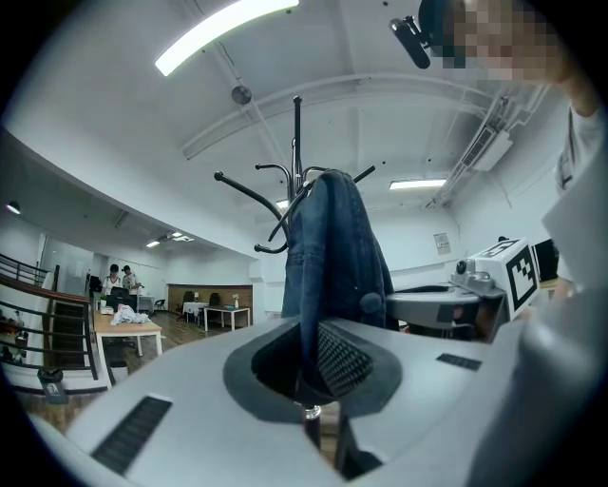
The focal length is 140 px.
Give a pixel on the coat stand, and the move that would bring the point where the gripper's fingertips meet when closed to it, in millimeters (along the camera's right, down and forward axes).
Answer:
(296, 143), offset (-29, -329, 233)

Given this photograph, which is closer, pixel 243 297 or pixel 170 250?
pixel 243 297

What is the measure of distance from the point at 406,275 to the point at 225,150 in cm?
471.8

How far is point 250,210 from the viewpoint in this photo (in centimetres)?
359.6

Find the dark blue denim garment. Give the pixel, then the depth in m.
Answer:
(332,256), 0.112 m

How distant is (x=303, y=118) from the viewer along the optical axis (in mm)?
1741

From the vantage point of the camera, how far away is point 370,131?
6.195 feet

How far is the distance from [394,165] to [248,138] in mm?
2848

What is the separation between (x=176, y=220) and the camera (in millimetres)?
1889

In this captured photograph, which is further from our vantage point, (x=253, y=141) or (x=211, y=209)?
(x=211, y=209)

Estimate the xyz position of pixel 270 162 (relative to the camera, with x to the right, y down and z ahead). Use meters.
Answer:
(-0.643, -1.540, 2.435)

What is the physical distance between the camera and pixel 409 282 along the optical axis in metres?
3.061

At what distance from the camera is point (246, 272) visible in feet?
12.811

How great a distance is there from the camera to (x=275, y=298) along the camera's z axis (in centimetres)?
363.4

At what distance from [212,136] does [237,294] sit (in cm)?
387.9

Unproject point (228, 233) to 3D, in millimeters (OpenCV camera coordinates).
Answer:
(-1718, -244, 3010)

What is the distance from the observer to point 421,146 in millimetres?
1967

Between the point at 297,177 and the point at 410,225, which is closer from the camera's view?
the point at 297,177

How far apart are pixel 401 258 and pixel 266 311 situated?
3.745 metres
